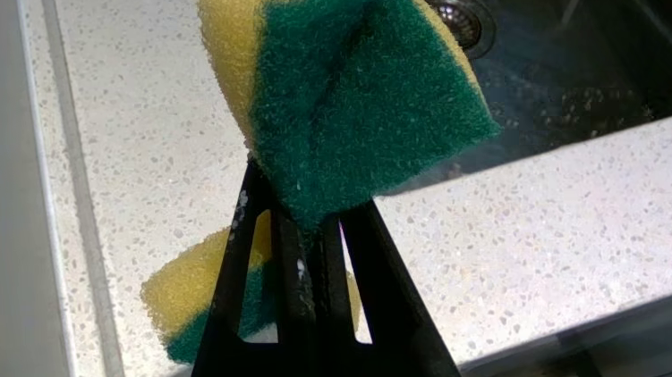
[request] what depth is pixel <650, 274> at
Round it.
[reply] 35 centimetres.
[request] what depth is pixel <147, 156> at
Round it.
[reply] 30 centimetres.
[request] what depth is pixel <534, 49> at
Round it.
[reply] 73 centimetres.
